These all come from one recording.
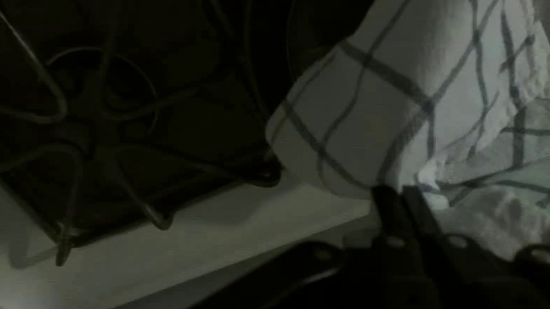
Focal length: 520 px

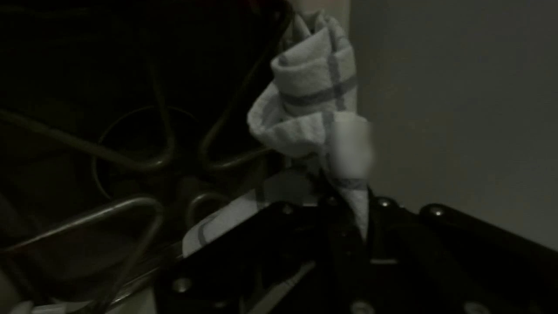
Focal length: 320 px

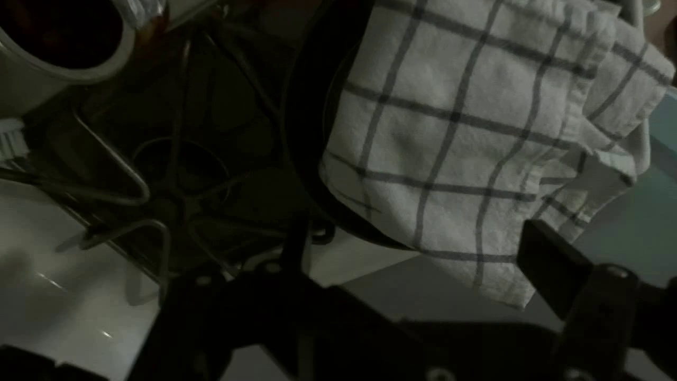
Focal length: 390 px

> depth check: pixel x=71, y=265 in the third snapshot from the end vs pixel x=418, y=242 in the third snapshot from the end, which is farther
pixel x=71, y=265 in the third snapshot from the end
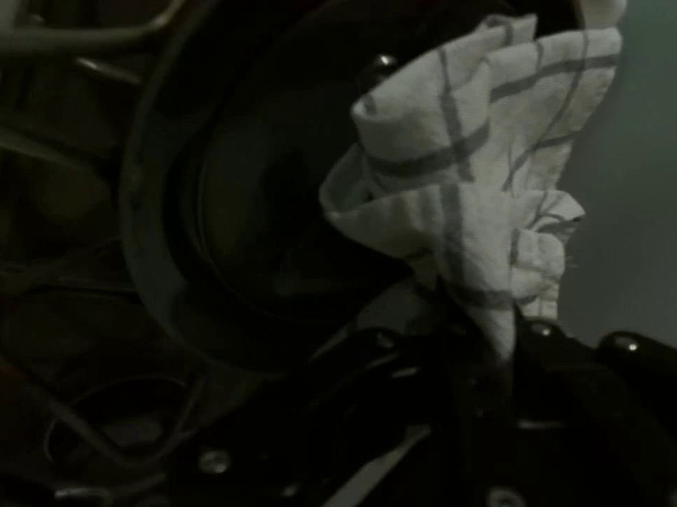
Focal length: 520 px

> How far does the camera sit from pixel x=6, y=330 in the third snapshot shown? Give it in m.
0.353
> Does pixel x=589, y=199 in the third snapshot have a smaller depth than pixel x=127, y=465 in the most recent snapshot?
yes
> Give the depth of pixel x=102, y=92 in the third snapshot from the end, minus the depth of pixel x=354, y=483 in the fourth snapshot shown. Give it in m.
0.093
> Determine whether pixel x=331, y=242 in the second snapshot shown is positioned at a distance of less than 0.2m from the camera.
yes
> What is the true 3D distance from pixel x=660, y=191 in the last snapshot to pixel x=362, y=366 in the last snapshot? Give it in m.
0.313
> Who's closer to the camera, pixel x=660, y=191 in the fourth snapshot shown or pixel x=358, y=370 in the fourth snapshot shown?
pixel x=358, y=370 in the fourth snapshot shown
